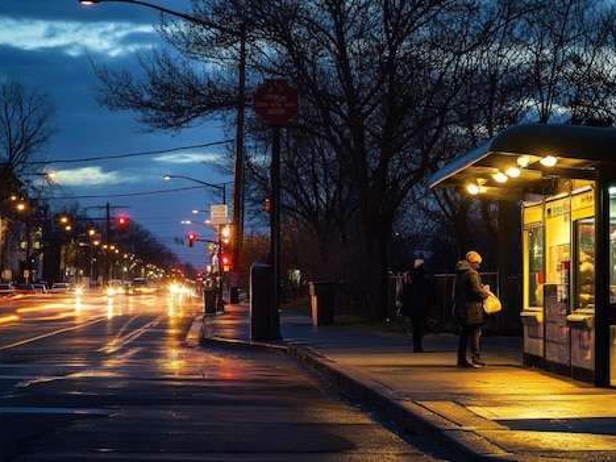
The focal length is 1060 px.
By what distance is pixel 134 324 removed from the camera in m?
34.4

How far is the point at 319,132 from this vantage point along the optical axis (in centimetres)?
3281

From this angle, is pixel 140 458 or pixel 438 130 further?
pixel 438 130

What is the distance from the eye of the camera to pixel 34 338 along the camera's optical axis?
83.4ft

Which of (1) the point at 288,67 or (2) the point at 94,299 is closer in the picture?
(1) the point at 288,67

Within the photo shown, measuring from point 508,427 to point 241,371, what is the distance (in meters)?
8.12

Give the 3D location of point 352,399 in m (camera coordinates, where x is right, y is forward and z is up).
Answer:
(0.57, 13.74, -2.18)

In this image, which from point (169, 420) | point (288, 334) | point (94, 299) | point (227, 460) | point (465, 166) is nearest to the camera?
point (227, 460)

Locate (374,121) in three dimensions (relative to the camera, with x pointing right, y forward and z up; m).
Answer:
(2.03, 32.40, 3.33)

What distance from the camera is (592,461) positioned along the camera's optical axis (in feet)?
26.8

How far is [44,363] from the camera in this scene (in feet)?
59.4

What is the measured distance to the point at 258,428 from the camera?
10.6m

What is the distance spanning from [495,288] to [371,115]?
9060mm

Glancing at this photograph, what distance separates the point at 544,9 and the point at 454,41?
2.98 m

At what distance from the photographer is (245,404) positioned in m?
12.6

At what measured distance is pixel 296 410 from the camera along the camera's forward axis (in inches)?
483

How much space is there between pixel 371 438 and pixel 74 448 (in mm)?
2793

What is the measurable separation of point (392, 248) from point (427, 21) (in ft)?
80.0

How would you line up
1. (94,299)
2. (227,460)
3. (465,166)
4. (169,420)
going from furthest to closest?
(94,299)
(465,166)
(169,420)
(227,460)

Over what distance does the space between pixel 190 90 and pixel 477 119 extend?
802 cm

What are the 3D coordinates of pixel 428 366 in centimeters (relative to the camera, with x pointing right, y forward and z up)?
(188, 1654, -211)

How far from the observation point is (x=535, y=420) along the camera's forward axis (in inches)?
404
